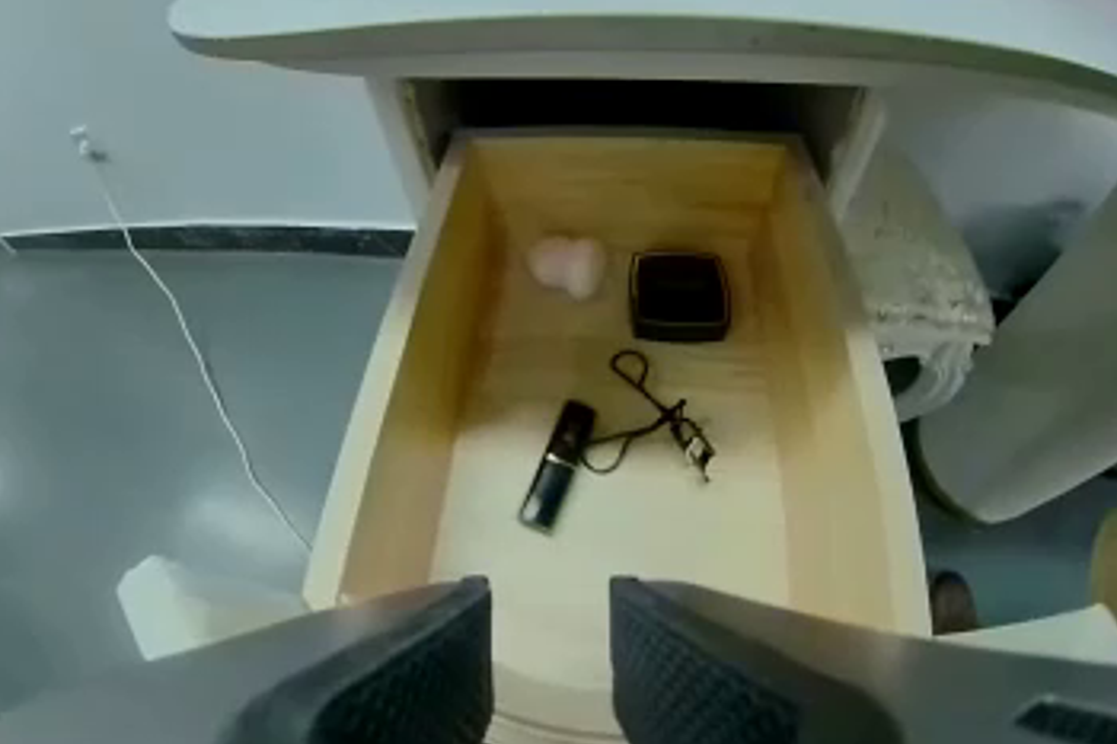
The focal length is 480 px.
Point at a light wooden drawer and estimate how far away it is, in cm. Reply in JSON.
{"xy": [400, 400], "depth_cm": 20.5}
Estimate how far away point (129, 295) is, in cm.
119.9
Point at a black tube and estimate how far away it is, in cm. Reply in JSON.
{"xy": [556, 470], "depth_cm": 26.7}
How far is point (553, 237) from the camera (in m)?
0.332
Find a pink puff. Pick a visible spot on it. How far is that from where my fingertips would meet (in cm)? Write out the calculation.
Where the fingertips would meet: at (575, 570), depth ≈ 11.0 cm
Pink puff: at (569, 266), depth ≈ 32.0 cm
Forward = object depth − fingertip depth = 32.0 − 11.0 = 21.0 cm
Right of the fingertips ≈ 1.1 cm
Down from the fingertips ≈ -11.0 cm
Total distance = √(forward² + right² + down²) = √(21.0² + 1.1² + (-11.0)²) = 23.7 cm
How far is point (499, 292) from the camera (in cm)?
34.0
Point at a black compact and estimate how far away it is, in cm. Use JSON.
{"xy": [678, 292], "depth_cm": 30.9}
